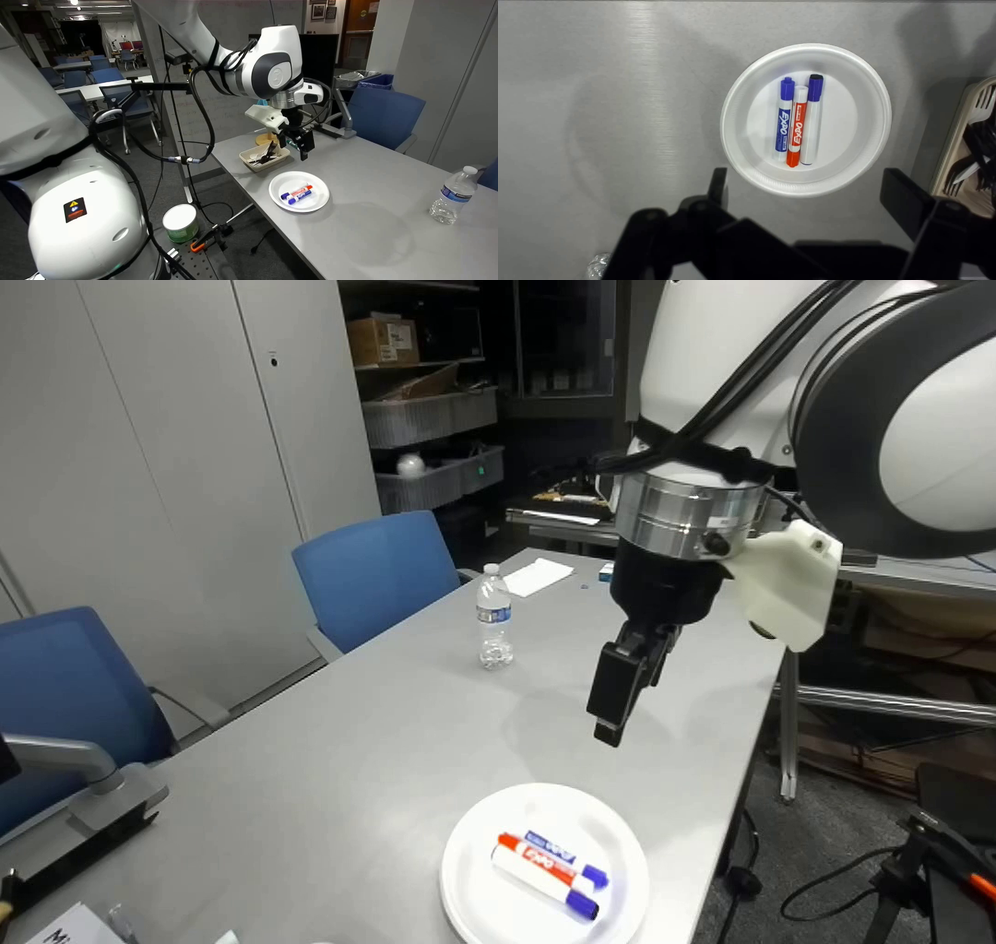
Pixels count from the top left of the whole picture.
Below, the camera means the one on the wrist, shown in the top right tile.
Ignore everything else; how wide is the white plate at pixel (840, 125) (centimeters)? 22 cm
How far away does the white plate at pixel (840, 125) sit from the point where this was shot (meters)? 0.40 m
